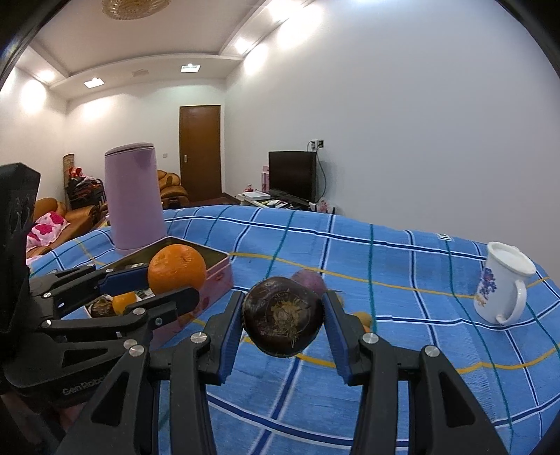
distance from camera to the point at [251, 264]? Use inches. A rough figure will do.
13

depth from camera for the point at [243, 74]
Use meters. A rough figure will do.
2.78

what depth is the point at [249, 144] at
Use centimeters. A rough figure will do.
297

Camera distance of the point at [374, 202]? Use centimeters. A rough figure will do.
140

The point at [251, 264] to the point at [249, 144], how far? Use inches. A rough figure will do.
120

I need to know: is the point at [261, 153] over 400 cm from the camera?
No

